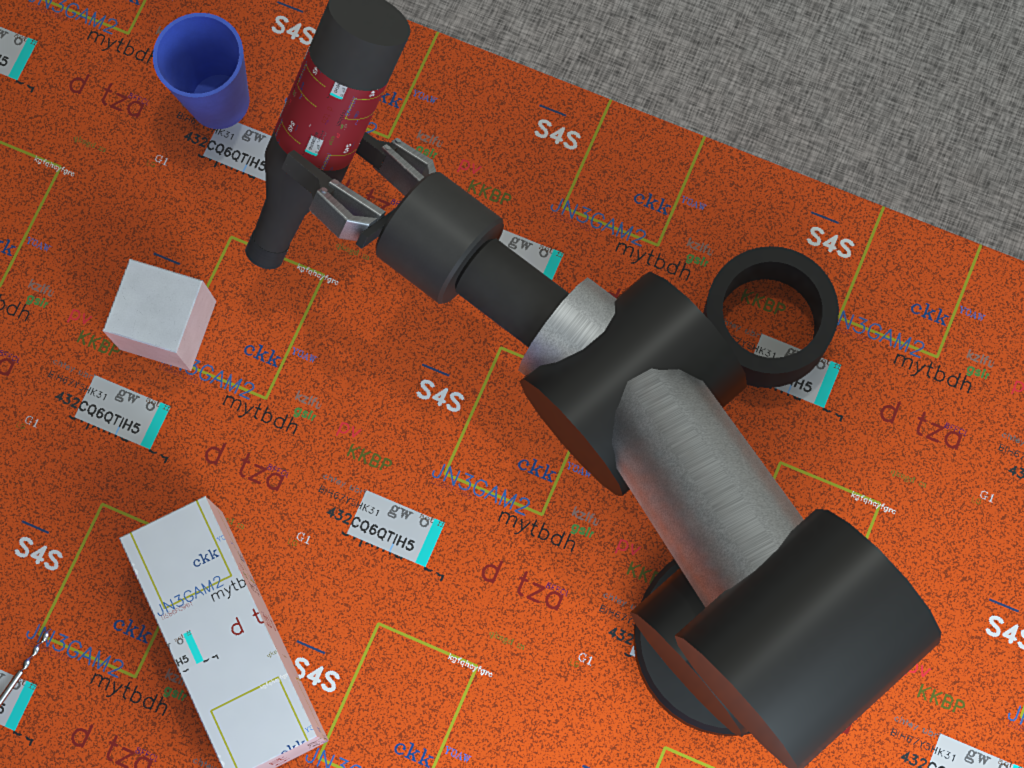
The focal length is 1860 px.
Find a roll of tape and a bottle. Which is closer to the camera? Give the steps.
Roll of tape: at (797, 278), depth ≈ 144.5 cm
Bottle: at (326, 112), depth ≈ 129.8 cm
Compare the depths: 129.8 < 144.5
Closer: bottle
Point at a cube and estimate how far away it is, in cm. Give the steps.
Pixel: (160, 314)
Edge pixels: (115, 298), (204, 330)
Apparent size = sqrt((204 - 115)^2 + (330 - 298)^2) = 95 px
Real size ≈ 7.4 cm
Distance = focal length * real size / apparent size = 1860 * 7.4 / 95 = 144.9 cm
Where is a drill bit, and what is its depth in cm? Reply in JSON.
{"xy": [24, 667], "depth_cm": 141.4}
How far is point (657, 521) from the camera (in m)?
1.210
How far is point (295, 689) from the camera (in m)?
1.341
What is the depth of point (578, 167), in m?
1.500
